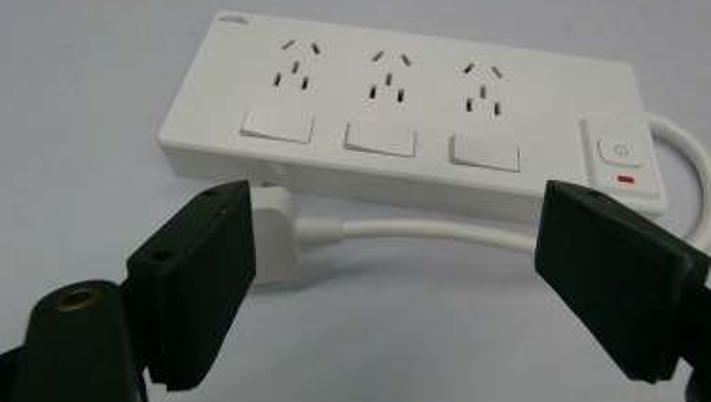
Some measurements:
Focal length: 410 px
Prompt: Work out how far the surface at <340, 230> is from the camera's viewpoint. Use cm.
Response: 15.3 centimeters

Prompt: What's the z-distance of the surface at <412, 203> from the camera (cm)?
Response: 18.2 centimeters

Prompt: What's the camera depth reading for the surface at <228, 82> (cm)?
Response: 18.9 centimeters

